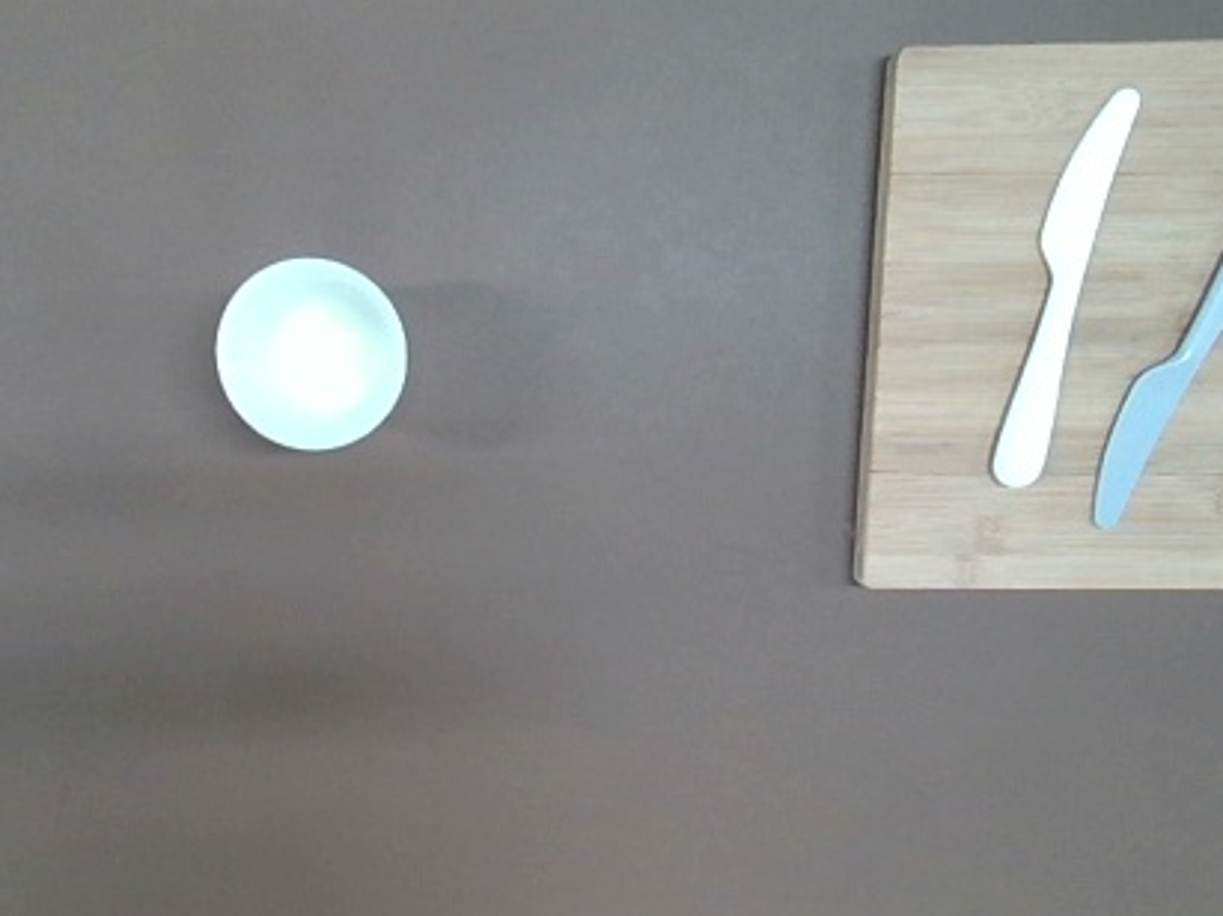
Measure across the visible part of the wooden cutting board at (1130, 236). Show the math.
True span ≈ 23.8 cm
Opposite edges: (1130, 46), (1130, 587)
Span in the image = 587 - 46 = 541 px
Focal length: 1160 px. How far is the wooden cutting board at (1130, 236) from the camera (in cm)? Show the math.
Depth = focal length · true span / span in the image = 1160 · 23.8 / 541 = 51.0 cm
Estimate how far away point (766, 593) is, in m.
0.557
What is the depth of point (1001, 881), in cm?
58.6
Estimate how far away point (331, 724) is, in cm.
58.0
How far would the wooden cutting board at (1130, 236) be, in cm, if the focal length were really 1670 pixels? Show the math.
Depth = focal length · true span / span in the image = 1670 · 23.8 / 541 = 73.5 cm
